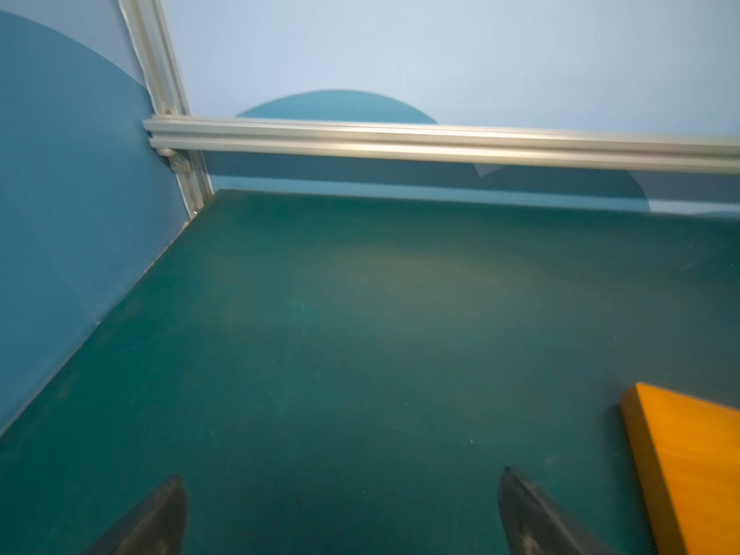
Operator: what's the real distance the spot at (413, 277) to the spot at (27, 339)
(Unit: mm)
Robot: 345
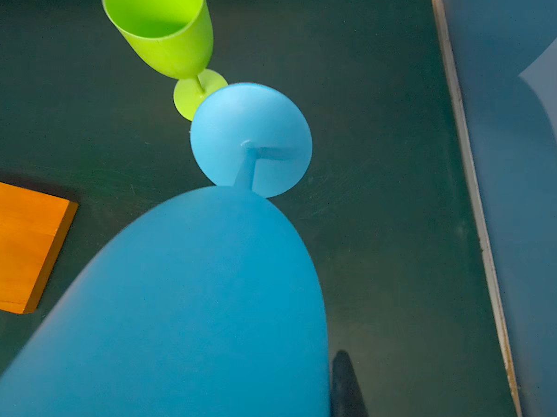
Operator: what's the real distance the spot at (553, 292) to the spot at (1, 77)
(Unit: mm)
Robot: 739
